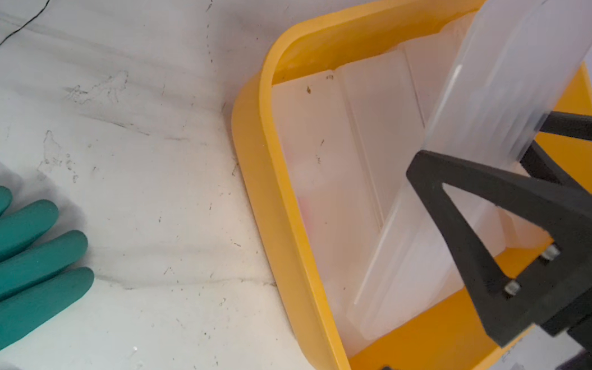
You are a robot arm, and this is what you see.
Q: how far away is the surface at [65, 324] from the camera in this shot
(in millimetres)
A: 203 millimetres
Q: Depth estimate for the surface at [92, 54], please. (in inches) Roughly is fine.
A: 9 inches
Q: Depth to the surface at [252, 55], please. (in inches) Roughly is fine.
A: 12 inches
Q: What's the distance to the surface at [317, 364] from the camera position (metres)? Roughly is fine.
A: 0.27 metres
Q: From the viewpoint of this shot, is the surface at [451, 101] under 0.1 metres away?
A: No
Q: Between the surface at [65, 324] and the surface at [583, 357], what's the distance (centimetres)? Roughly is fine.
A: 24 centimetres
